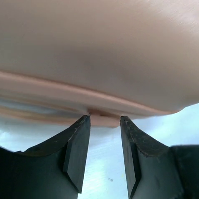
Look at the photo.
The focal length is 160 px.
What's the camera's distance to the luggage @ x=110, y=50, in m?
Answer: 0.111 meters
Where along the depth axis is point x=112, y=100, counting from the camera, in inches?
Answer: 6.1 inches
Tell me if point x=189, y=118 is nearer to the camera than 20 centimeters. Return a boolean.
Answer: false
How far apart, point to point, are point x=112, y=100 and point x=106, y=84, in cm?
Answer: 2.1 centimeters
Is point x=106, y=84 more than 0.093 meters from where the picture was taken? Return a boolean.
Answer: true
